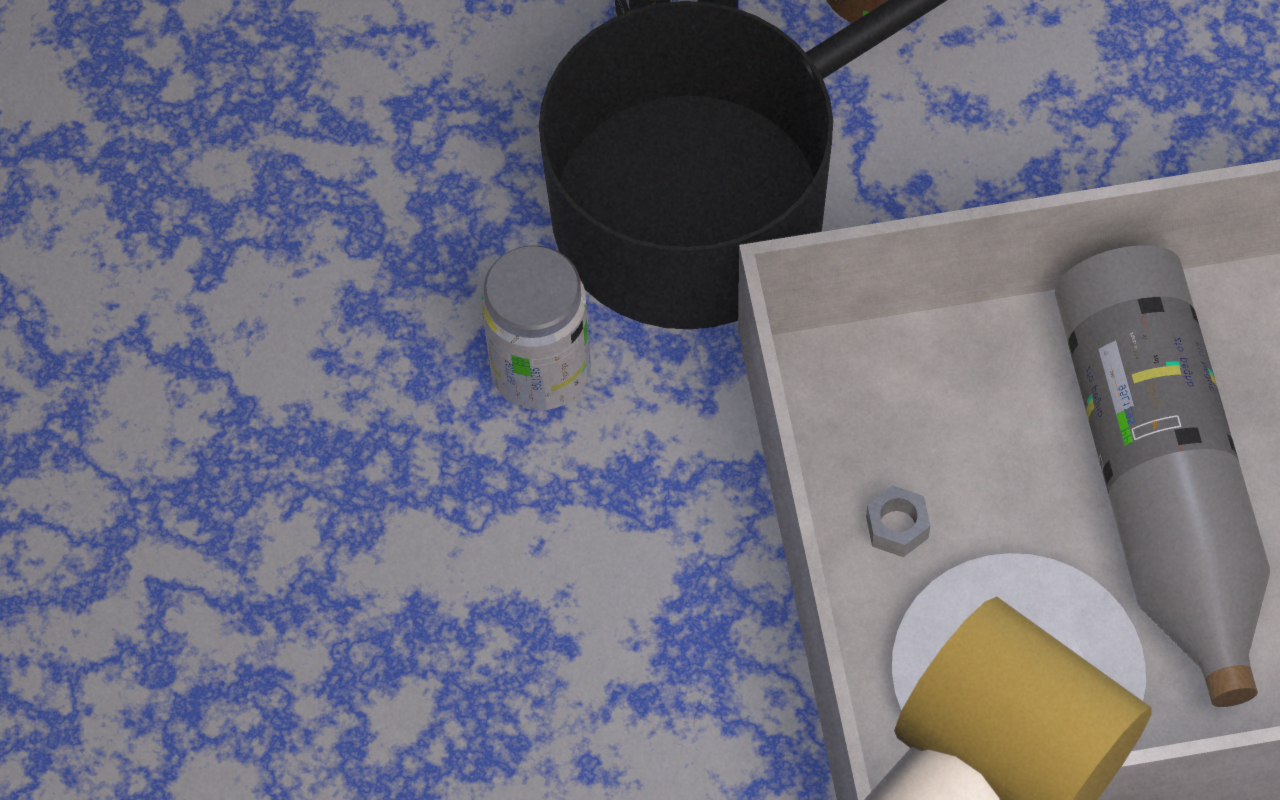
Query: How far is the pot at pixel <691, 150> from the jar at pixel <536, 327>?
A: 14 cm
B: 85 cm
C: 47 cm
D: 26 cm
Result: D
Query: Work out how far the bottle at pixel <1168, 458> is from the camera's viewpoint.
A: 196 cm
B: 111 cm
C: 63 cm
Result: A
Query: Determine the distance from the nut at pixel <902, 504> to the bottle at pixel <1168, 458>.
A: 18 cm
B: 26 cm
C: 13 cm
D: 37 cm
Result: A
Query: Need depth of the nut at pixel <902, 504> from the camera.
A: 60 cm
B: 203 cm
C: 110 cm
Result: B
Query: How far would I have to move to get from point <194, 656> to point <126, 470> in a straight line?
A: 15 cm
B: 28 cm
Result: A
